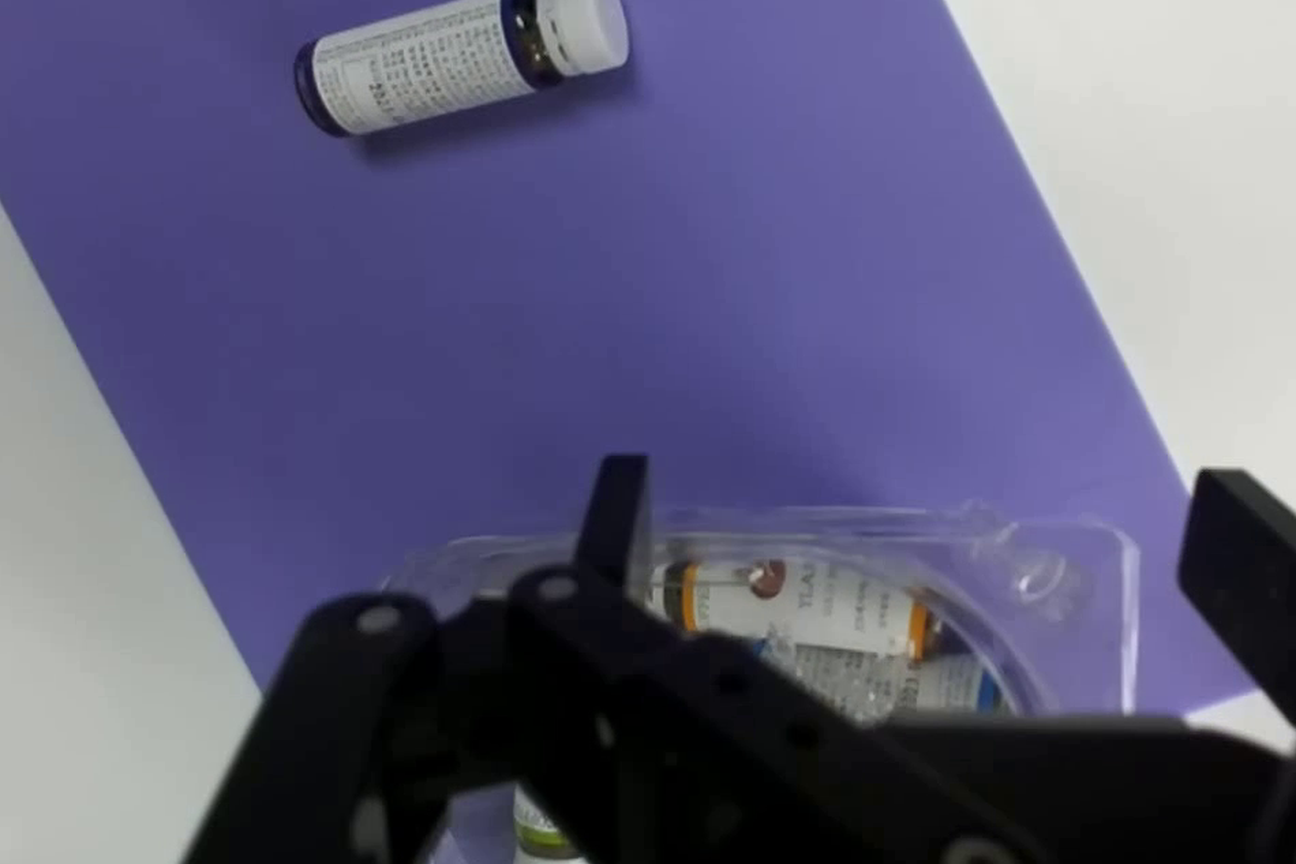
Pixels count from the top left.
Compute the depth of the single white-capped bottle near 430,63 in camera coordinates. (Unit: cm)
23.3cm
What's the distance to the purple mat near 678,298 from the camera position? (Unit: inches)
10.0in
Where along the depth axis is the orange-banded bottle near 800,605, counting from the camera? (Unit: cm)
23.1cm
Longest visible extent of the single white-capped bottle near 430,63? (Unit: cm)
8.1cm
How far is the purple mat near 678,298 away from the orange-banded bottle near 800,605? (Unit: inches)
3.2in
